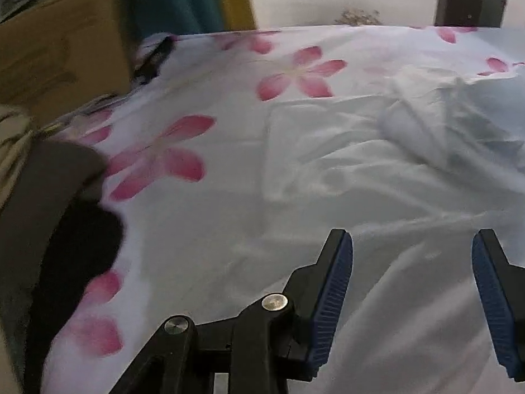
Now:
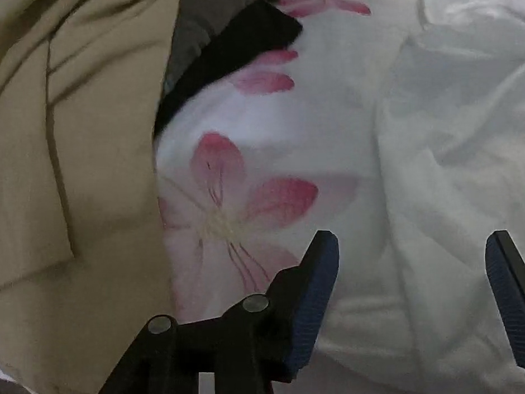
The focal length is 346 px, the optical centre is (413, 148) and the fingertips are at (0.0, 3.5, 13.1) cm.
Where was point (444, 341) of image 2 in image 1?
out of view
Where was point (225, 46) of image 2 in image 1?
[51, 294]
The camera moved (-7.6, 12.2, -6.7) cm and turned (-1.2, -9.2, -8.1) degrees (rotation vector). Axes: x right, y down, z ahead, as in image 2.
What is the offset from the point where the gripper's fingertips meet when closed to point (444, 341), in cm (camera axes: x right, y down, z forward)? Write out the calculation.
Match in image 1: out of view, so can't triangulate
Depth by eye ≈ 11.1 cm
Right of the camera ≈ 1.2 cm
Down from the camera ≈ 7.0 cm
From the fingertips = (right, down, depth) - fingertips = (1.2, 7.0, 11.1) - (0.0, 3.5, 13.1) = (1.2, 3.5, -2.0) cm
Is that point where the fingertips would close? no
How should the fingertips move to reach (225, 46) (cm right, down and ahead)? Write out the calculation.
Match in image 1: (51, 294)
Lens distortion: too large to triangulate
Depth by eye ≈ 19.8 cm
Right of the camera ≈ -12.4 cm
Down from the camera ≈ -6.8 cm
From the fingertips = (right, down, depth) - fingertips = (-12.4, -6.8, 19.8) - (0.0, 3.5, 13.1) = (-12.4, -10.3, 6.7) cm
Is that point where the fingertips would close? no
